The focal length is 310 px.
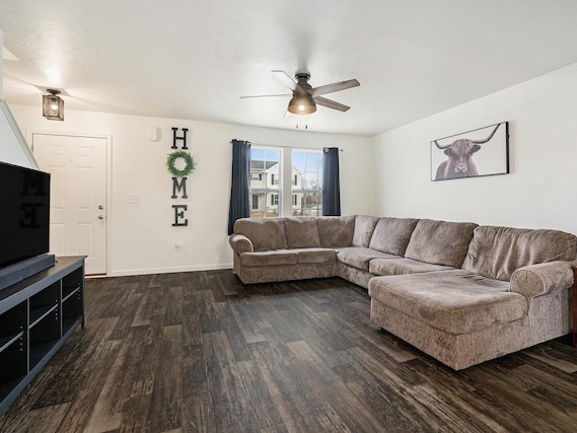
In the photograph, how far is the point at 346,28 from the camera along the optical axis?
2.38 metres

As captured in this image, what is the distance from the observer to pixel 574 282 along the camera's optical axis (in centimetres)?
230

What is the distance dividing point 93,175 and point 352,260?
3.97 m

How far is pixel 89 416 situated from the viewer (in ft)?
5.41

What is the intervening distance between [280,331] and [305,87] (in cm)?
237

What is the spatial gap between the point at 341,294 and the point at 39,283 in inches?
114

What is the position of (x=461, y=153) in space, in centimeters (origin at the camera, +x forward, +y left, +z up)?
(409, -237, 86)

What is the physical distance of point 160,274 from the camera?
491 centimetres

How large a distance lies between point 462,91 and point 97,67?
4.06m

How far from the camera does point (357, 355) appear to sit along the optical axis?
2.24m

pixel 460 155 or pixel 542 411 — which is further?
pixel 460 155

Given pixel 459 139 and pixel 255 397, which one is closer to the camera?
pixel 255 397

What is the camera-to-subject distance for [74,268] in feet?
8.54

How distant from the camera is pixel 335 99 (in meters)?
3.97

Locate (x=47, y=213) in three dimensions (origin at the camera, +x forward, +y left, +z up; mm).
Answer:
(2577, 1959, 24)

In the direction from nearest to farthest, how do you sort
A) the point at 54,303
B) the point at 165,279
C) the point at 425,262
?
the point at 54,303, the point at 425,262, the point at 165,279

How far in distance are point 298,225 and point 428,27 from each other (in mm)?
3324

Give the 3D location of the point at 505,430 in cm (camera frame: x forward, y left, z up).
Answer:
(146, -106, -104)

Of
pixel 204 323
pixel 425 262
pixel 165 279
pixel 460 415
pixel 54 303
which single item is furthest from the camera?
pixel 165 279

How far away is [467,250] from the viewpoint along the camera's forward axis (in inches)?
128

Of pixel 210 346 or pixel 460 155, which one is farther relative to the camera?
pixel 460 155

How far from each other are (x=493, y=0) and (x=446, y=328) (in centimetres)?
221

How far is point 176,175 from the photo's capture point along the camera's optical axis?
5.00 metres
